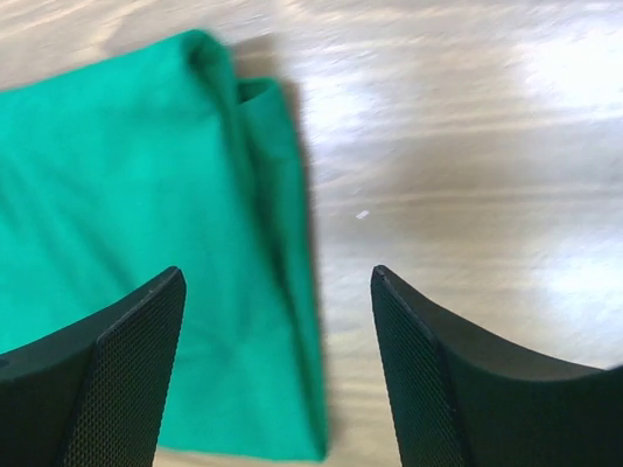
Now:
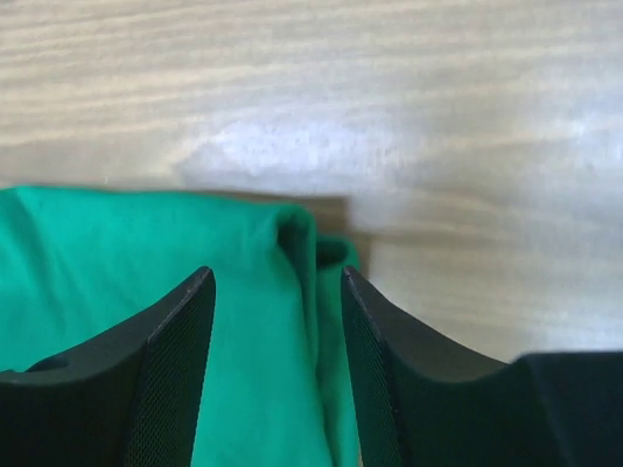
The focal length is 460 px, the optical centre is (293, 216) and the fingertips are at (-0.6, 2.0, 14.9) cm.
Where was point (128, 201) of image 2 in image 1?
[57, 82]
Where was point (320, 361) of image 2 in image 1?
[259, 198]
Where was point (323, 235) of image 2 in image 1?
[246, 77]
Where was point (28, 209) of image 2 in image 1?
out of view
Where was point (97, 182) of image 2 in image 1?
[32, 78]
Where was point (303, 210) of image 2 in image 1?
[213, 36]
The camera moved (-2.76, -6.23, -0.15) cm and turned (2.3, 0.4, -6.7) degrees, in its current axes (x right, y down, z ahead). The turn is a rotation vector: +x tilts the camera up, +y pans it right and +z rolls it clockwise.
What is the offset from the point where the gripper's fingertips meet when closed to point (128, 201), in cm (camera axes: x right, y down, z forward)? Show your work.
In image 1: (57, 82)
Lens distortion: small
With the camera's turn undone = (57, 82) rotated by (-2.3, -0.4, 6.7) degrees = (72, 75)
Parallax in y = 75 - 201 = -126 px
Pixels from centre = 75 - 216 = -141 px
Depth = (focal length * move down - pixels from centre * move ahead) / parallax = (460 * (-6.23) - (-141) * (-0.15)) / (-126) = (-2865.8 - 21.15) / (-126) = -2886.95 / (-126) = 22.9 cm
Right of the camera = (x - centre x) * depth / focal length = (128 - 293) * 22.9 / 460 = -8.2 cm
Down from the camera = (y - centre y) * depth / focal length = (201 - 216) * 22.9 / 460 = -0.7 cm
From the fingertips = (right, down, depth) - fingertips = (-8.2, -0.7, 22.9) - (-0.6, 2.0, 14.9) = (-7.6, -2.7, 8.0) cm
Between the fingers? no
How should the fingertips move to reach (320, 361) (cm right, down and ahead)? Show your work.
In image 1: (259, 198)
Lens distortion: small
With the camera's turn undone = (259, 198) rotated by (-2.3, -0.4, 6.7) degrees = (257, 212)
Parallax in y = 212 - 361 = -149 px
Pixels from centre = 212 - 216 = -4 px
Depth = (focal length * move down - pixels from centre * move ahead) / parallax = (460 * (-6.23) - (-4) * (-0.15)) / (-149) = (-2865.8 - 0.6) / (-149) = -2866.4 / (-149) = 19.2 cm
Right of the camera = (x - centre x) * depth / focal length = (320 - 293) * 19.2 / 460 = 1.1 cm
Down from the camera = (y - centre y) * depth / focal length = (361 - 216) * 19.2 / 460 = 6.1 cm
From the fingertips = (right, down, depth) - fingertips = (1.1, 6.1, 19.2) - (-0.6, 2.0, 14.9) = (1.7, 4.1, 4.3) cm
Between the fingers? no
